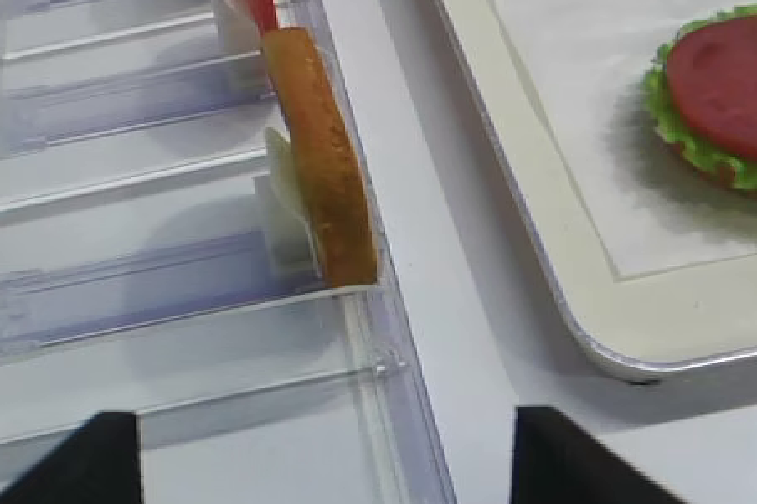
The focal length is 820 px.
(1) What's the left-right, up-down, front-back correction to get the jaws on the red strip, in cm?
Solution: 2.3 cm to the left, 4.7 cm up, 26.4 cm forward.
(2) How far forward is the tray at [662, 324], measured from the fingertips along where the gripper points, in cm?
Solution: About 17.7 cm.
(3) teleop check: sideways distance from claw to the tray at [662, 324], in cm?
Solution: 12.9 cm to the right.
